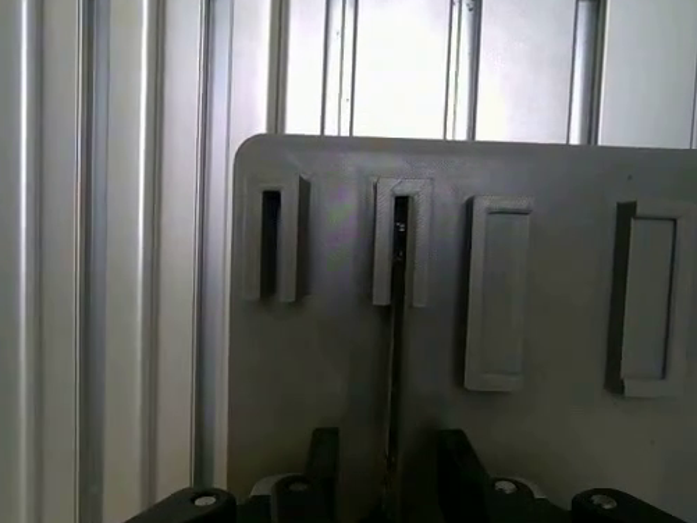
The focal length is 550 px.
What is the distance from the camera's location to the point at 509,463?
0.171 metres

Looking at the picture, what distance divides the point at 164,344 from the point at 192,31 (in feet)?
0.340

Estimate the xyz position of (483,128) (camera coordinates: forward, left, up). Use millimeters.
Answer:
(176, -43, 42)

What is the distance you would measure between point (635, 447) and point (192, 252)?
0.511 feet

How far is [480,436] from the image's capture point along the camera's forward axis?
17.2 centimetres

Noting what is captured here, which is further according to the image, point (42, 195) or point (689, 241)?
point (42, 195)

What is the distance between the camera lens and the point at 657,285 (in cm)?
16.2

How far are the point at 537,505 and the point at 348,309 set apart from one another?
87 millimetres

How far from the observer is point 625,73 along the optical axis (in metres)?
0.175

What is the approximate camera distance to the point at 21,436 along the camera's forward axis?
0.604 ft

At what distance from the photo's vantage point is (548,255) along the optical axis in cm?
16.9

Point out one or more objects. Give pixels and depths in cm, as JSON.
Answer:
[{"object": "slotted block", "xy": [401, 237], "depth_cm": 15.7}]

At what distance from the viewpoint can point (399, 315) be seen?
0.559ft

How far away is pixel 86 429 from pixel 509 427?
0.142 m

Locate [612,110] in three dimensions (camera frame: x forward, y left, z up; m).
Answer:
(0.175, -0.085, 0.048)

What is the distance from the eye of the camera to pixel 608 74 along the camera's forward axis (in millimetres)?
175
